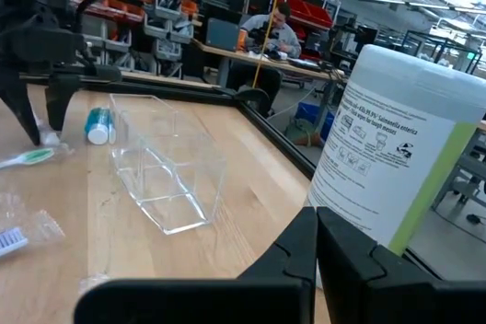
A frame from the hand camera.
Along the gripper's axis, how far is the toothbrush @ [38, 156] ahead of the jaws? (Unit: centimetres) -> 21.1 centimetres more.
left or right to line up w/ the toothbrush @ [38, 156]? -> The toothbrush @ [38, 156]? left.
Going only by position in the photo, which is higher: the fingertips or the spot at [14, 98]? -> The spot at [14, 98] is higher in the photo.
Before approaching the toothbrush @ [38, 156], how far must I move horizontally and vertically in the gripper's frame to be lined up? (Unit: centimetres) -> The gripper should go 28.3 centimetres left and 4.7 centimetres down.
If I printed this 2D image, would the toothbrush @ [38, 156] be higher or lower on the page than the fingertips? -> The toothbrush @ [38, 156] is higher in the 2D image.
